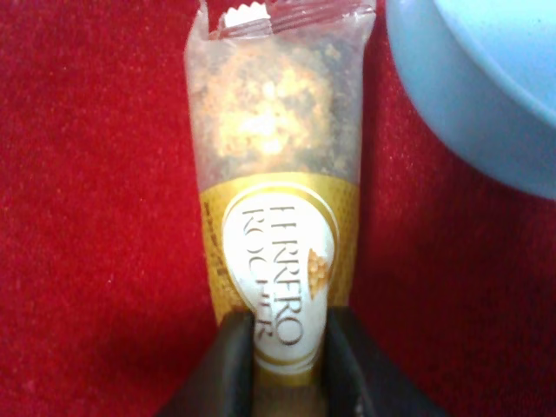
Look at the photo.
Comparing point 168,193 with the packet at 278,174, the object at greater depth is point 168,193.
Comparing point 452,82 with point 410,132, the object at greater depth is point 410,132.
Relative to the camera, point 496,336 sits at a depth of 140mm.
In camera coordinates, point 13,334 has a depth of 138mm.
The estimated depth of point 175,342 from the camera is 138mm.
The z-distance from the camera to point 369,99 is 151mm.
